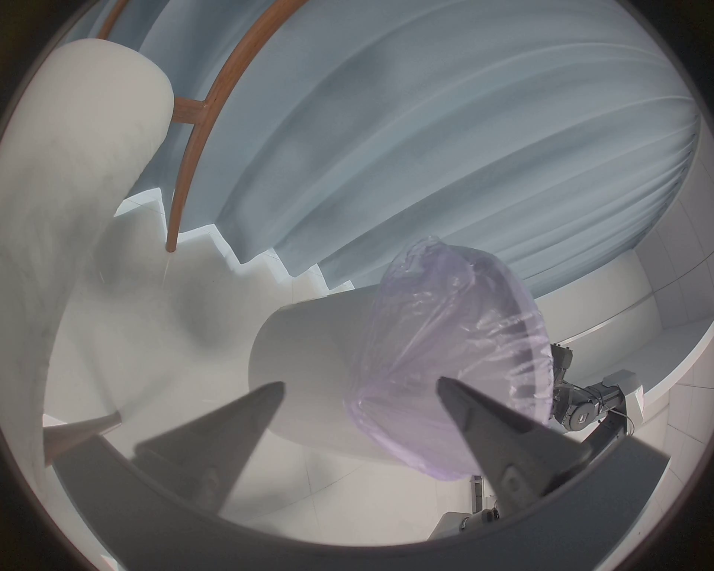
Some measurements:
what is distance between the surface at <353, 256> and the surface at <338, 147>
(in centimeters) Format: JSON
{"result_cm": 43.4}

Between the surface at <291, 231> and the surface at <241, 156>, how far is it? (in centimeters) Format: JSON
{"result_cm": 27.8}

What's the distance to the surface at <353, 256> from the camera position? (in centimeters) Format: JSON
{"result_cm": 70.3}

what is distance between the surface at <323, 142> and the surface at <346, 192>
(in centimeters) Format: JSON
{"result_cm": 16.9}

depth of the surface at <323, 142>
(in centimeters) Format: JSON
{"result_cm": 29.2}

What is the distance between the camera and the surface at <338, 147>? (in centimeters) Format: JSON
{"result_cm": 29.0}

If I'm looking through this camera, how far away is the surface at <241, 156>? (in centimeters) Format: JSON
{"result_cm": 31.4}

